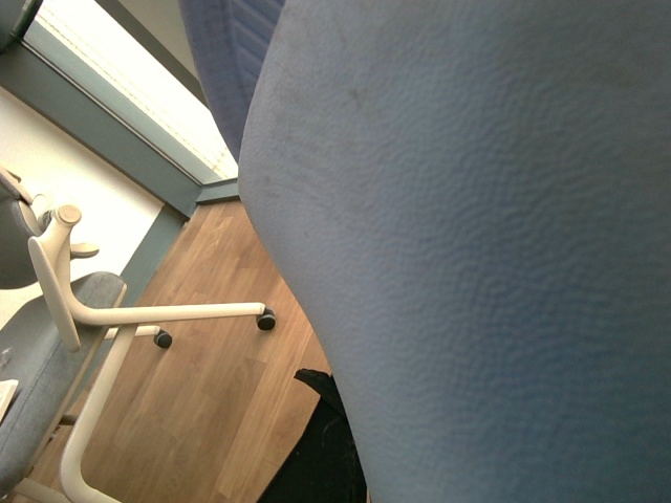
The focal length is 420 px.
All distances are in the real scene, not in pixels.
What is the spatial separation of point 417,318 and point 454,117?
0.038 m

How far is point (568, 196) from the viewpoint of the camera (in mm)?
69

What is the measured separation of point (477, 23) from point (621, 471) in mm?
77

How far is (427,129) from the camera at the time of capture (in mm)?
80

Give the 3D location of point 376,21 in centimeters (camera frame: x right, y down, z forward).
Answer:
(0.9, -4.9, 8.5)

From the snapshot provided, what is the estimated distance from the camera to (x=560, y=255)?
0.225 ft

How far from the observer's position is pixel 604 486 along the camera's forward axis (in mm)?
62

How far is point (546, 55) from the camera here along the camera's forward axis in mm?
71

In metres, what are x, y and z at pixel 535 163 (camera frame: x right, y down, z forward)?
(0.034, -0.016, 0.071)

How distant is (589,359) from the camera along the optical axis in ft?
0.213

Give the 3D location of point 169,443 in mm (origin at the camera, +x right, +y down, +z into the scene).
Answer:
(-399, 448, 999)

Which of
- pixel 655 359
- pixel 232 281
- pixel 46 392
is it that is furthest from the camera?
pixel 232 281

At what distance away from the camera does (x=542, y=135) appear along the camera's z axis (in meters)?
0.071

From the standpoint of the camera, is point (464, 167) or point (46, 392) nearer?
point (464, 167)

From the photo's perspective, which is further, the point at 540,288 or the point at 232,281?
the point at 232,281

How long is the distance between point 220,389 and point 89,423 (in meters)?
0.385

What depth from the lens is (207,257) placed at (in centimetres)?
148.3

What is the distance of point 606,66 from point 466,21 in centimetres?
2.5

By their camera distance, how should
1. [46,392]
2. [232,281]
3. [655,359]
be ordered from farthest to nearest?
[232,281] > [46,392] > [655,359]

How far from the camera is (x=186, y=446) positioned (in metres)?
0.963

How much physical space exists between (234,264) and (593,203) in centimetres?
132.4

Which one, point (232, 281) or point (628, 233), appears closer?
point (628, 233)

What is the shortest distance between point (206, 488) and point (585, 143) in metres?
0.981
